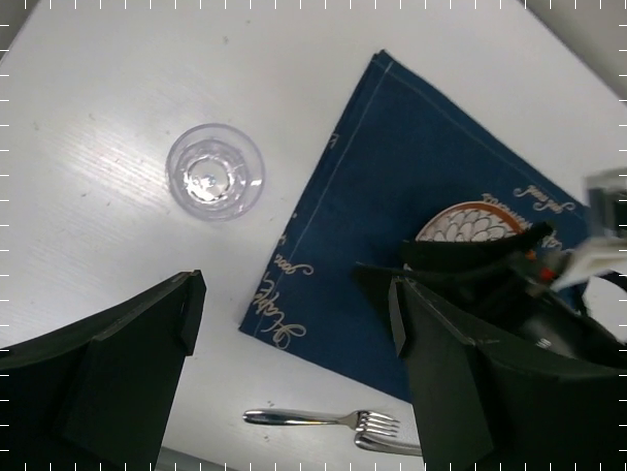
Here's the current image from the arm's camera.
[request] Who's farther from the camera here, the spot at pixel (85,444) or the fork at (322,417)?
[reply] the fork at (322,417)
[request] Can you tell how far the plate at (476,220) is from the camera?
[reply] 0.52 metres
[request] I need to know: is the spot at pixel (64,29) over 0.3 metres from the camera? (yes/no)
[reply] yes
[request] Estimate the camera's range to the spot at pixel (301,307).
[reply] 0.47 metres
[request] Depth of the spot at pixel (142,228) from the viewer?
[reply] 0.41 metres
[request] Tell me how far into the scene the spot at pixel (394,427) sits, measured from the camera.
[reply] 0.52 metres
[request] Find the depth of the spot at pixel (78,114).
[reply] 0.38 metres
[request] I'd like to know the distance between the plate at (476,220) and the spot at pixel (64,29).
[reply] 0.50 metres
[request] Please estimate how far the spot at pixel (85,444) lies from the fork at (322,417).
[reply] 0.45 metres
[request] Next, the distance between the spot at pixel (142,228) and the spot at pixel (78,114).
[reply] 0.12 metres
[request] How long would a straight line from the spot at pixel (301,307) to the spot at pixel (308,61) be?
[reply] 0.28 metres
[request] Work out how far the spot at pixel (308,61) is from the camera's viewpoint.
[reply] 0.46 metres
